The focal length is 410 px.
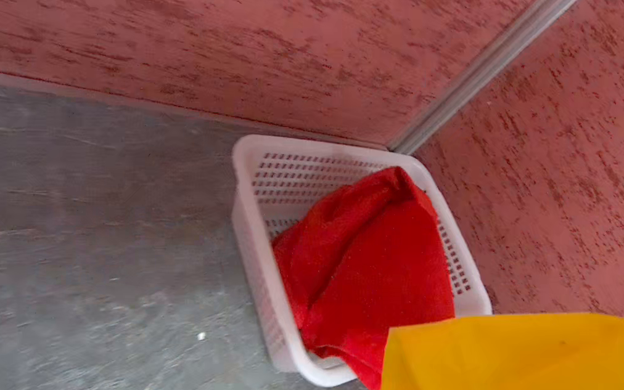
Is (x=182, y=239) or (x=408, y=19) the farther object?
(x=408, y=19)

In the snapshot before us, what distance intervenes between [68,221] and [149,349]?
5.55 inches

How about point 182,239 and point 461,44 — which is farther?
point 461,44

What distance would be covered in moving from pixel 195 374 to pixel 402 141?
1.972 ft

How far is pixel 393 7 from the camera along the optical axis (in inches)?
22.46

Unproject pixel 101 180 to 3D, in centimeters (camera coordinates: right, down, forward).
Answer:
(-22.0, -1.2, 47.2)

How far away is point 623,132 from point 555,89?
0.123 m

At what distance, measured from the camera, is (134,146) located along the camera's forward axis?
20.37 inches

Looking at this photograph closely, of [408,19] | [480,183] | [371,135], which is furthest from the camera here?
[371,135]

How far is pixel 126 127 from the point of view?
52.5 cm

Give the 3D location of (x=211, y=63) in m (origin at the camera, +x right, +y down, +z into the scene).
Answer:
(-0.125, -0.156, 0.564)

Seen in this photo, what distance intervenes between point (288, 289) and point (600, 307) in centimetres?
47.4

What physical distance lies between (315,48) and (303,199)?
19.7cm

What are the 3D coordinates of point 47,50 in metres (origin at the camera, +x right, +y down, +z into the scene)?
(-0.280, -0.143, 0.491)

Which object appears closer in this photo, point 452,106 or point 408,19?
point 408,19

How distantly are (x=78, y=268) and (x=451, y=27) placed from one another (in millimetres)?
581

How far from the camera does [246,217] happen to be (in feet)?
1.367

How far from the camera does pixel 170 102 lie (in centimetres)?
60.3

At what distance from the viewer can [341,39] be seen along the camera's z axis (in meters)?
0.591

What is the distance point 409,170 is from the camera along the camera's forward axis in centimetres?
65.7

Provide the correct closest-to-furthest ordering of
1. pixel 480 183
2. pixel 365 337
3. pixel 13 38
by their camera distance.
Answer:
pixel 365 337 → pixel 13 38 → pixel 480 183

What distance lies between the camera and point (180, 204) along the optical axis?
0.509 metres

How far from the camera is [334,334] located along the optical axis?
409 millimetres
